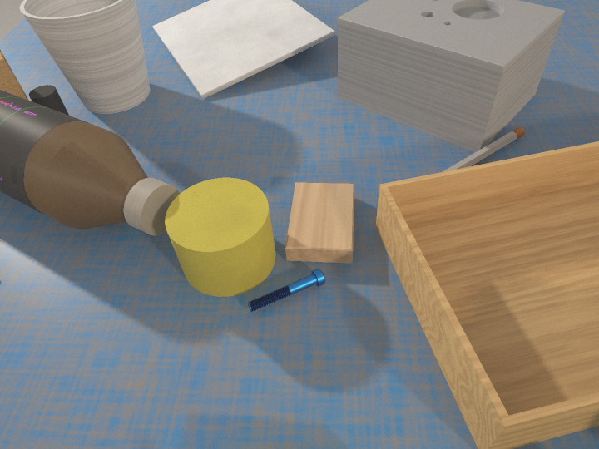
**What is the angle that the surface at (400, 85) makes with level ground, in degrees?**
90 deg.

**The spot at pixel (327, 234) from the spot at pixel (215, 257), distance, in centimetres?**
7 centimetres.

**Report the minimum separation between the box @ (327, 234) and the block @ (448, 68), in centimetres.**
9 centimetres.

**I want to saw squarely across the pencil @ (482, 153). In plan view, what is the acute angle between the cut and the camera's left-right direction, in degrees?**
59 deg.

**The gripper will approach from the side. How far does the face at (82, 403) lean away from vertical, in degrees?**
90 deg.

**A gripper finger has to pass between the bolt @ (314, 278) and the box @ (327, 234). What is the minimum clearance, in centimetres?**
1 centimetre.

